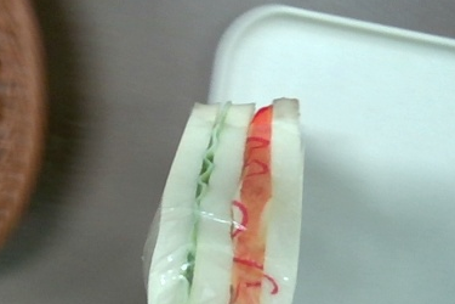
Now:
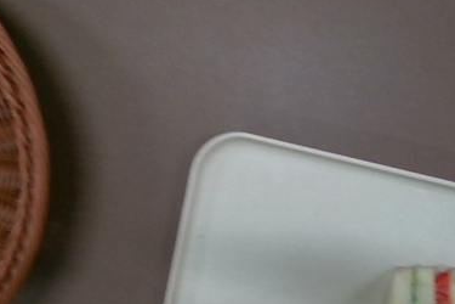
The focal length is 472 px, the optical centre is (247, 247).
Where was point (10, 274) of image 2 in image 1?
[8, 198]
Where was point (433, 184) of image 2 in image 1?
out of view
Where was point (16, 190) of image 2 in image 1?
[4, 96]
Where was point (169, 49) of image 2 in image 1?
out of view
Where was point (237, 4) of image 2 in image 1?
out of view
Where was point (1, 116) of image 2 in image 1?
out of view
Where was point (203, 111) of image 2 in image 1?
out of view
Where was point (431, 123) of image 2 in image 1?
out of view
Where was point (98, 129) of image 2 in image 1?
[99, 13]
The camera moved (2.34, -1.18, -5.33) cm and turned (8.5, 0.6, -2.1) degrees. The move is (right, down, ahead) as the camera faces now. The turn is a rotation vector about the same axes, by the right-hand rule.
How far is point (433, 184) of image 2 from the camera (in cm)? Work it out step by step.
Match in image 1: out of view, so can't triangulate
Depth: about 31.9 cm
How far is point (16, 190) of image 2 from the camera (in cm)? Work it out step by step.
Match in image 1: (4, 96)
Lens distortion: small
Corrected for the turn = (4, 96) rotated by (-8.5, -0.6, 2.1) degrees = (11, 161)
Parallax in y = 161 - 190 = -29 px
Pixels from centre = 161 - 247 = -86 px
Depth = (focal length * move down - pixels from centre * move ahead) / parallax = (472 * (-1.18) - (-86) * (-5.33)) / (-29) = (-556.96 - 458.38) / (-29) = -1015.34 / (-29) = 35.0 cm
